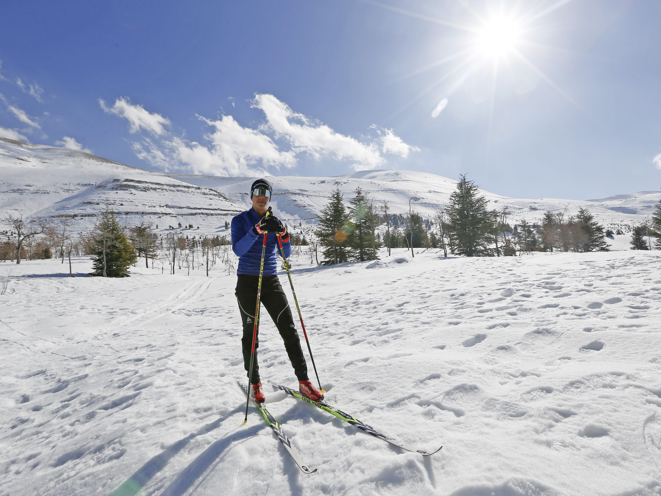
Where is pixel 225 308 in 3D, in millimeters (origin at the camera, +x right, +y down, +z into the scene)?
(-3974, 2293, 10100)

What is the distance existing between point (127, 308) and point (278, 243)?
1189 centimetres

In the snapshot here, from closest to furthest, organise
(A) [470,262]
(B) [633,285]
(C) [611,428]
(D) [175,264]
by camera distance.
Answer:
(C) [611,428], (B) [633,285], (A) [470,262], (D) [175,264]

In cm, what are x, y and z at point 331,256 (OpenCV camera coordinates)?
(8, 97, 3009)

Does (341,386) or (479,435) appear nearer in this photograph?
(479,435)

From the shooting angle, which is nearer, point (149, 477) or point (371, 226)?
point (149, 477)

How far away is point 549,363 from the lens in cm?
307

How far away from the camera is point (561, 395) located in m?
2.34

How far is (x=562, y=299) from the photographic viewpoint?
5244mm

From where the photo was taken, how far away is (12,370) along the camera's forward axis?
16.3 feet

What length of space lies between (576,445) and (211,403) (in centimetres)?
332

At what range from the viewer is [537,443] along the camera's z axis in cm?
186

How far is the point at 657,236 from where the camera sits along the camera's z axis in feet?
89.2

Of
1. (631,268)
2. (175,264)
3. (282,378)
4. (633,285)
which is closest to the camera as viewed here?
(282,378)

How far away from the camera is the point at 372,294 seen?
30.1 feet

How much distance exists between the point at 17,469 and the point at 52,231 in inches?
1548

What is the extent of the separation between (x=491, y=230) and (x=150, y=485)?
3020 cm

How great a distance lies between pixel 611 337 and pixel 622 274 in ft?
15.7

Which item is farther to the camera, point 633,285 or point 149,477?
point 633,285

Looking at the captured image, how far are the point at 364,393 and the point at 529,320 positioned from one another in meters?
3.23

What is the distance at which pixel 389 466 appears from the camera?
1.85 meters

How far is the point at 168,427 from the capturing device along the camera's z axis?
265 cm

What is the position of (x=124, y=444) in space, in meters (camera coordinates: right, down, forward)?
(-1.87, 1.78, 2.42)
